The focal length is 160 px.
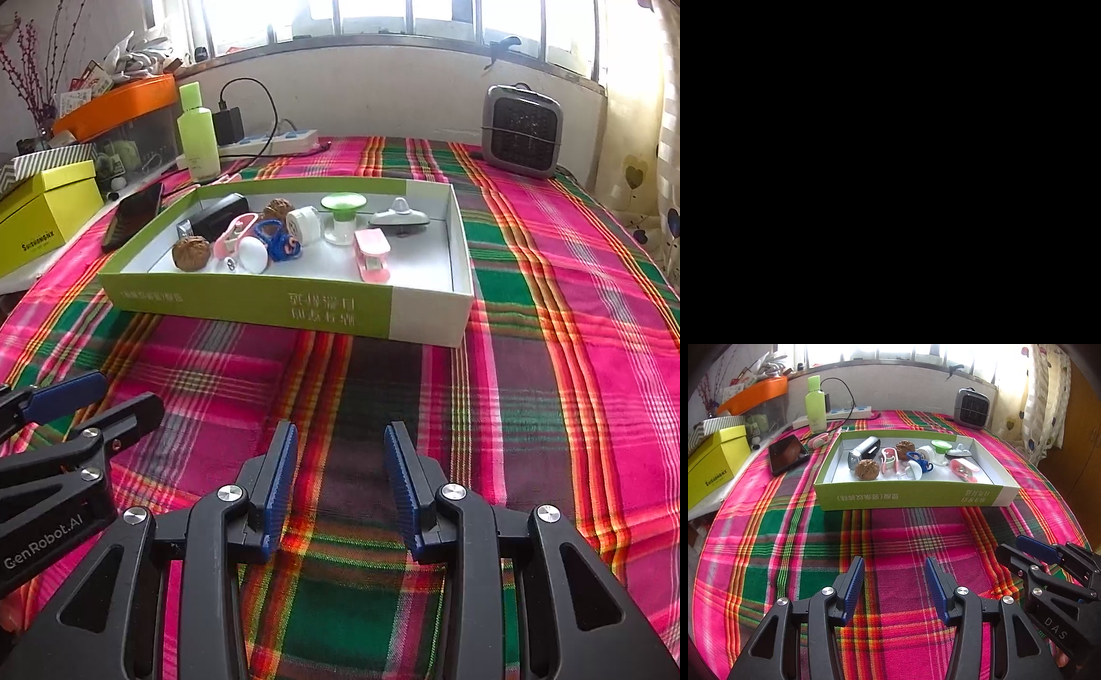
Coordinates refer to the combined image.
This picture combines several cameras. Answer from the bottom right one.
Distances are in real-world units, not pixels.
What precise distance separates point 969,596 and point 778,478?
283 millimetres

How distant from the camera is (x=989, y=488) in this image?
15.2cm

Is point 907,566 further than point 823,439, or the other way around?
point 823,439

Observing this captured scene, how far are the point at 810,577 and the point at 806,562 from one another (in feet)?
0.051

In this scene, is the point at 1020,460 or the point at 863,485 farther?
the point at 1020,460

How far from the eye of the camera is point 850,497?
147 mm

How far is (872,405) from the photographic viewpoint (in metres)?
0.516

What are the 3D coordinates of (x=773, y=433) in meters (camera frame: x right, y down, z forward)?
(-0.429, -0.307, 0.380)

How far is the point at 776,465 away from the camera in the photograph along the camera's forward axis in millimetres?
210

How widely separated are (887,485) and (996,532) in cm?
13.1

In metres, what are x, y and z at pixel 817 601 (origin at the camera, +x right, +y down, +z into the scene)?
(-0.039, 0.041, 0.066)

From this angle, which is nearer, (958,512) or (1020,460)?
(958,512)

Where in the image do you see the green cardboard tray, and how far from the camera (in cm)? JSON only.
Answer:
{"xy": [910, 496], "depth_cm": 15.4}

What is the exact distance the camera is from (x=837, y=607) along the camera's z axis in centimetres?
6.8

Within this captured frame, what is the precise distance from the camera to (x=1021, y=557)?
0.322 ft

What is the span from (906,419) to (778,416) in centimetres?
48.8

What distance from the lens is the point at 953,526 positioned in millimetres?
157

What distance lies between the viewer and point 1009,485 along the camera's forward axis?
0.175 meters
